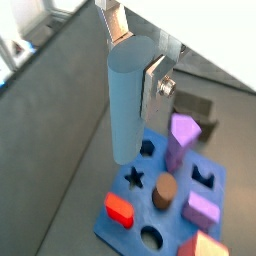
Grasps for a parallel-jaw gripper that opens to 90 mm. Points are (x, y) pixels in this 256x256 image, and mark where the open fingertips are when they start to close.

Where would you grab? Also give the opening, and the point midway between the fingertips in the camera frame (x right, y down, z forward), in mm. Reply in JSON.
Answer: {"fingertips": [[115, 226], [125, 199]], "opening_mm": 43, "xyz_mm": [-9, 122, 305]}

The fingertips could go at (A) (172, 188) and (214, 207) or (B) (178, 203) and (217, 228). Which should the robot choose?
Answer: B

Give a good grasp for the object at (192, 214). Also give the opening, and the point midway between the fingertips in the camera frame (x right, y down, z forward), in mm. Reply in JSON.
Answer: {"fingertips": [[194, 231], [201, 195]], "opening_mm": 58, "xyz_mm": [143, 123, 304]}

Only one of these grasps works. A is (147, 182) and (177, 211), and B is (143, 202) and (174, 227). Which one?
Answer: A

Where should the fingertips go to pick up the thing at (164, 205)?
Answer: [[150, 183], [177, 204]]

